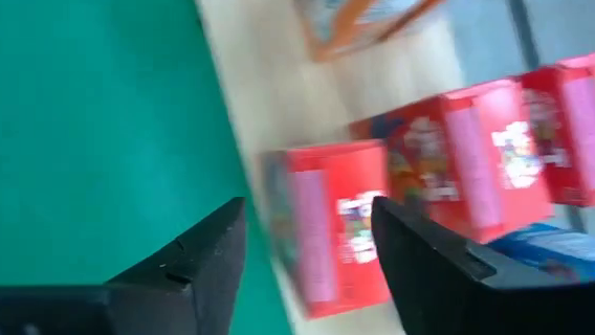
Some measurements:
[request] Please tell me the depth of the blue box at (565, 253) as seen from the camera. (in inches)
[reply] The camera is 7.4 inches from the blue box at (565, 253).
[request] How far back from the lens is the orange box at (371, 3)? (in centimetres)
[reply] Estimated at 16.3 centimetres.
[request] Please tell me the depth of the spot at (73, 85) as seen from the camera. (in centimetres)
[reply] 36.4 centimetres, roughly.
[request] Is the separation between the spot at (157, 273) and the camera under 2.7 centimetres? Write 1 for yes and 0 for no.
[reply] 0
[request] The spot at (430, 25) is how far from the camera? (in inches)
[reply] It's 11.3 inches away.
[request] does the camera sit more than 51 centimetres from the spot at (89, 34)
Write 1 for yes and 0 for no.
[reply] 0
